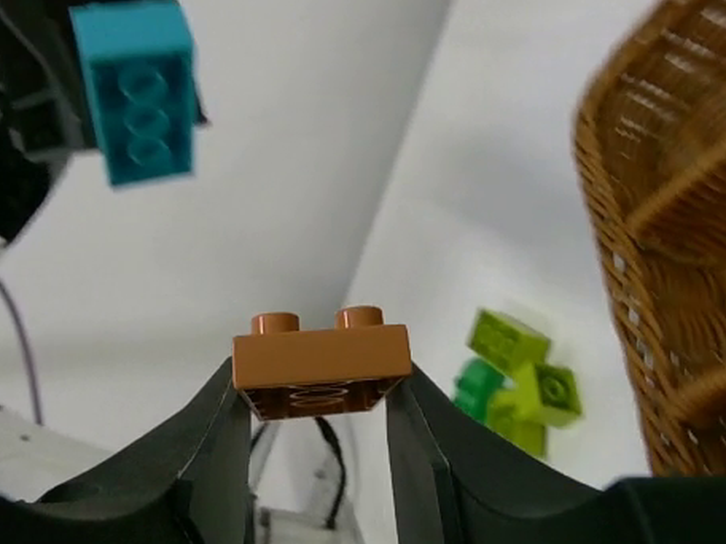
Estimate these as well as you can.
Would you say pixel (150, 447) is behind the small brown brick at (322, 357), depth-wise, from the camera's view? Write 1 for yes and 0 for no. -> 0
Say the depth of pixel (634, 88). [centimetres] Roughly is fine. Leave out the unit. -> 33
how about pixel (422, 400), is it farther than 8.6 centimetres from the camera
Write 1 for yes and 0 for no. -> 1
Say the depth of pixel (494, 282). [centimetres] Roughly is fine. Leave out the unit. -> 49
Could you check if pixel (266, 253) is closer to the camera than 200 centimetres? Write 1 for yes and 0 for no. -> 1
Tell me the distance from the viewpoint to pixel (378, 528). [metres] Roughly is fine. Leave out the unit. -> 0.57
